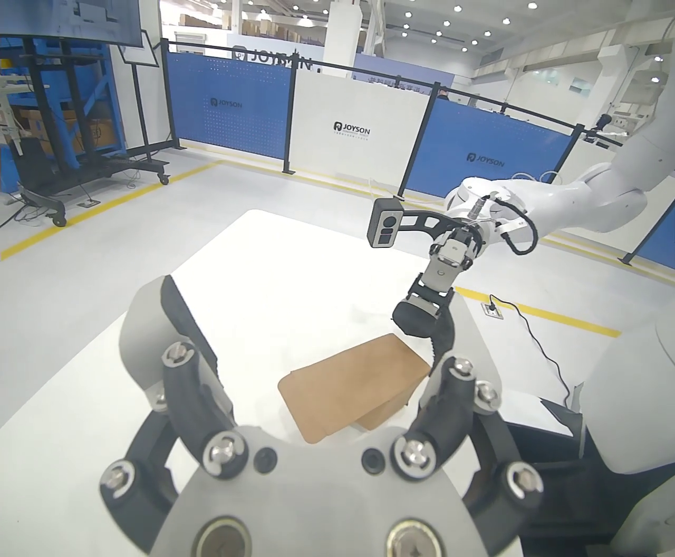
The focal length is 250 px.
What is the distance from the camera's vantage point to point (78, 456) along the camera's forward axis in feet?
0.78

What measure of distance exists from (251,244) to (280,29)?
4.92 meters

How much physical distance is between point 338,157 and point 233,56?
5.345 ft

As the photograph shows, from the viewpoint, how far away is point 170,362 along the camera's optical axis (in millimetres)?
74

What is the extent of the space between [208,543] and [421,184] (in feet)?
10.99

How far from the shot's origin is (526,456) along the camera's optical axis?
2.015ft

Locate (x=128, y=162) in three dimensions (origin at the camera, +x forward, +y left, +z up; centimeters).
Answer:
(211.6, 169.9, 106.6)

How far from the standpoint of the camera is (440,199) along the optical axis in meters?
2.98

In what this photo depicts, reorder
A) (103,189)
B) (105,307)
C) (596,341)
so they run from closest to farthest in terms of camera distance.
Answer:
(105,307), (596,341), (103,189)

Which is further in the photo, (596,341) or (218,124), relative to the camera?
(218,124)

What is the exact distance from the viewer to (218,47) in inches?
103.91

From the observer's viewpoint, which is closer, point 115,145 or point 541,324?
point 541,324

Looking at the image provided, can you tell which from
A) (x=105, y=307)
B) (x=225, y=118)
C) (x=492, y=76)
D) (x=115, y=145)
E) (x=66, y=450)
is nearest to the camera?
(x=66, y=450)

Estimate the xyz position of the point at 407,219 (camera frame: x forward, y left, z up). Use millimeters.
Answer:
(392, -133, 101)

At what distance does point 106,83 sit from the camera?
6.815 feet

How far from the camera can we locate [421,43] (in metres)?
4.41

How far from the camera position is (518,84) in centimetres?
352.7

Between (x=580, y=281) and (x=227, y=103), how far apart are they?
4100 millimetres

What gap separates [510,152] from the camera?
8.311 feet

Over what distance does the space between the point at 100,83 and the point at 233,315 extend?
3008 mm

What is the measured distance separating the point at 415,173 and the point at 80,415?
128.28 inches

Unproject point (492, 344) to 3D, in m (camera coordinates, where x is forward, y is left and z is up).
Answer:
(1.384, -0.956, -0.342)
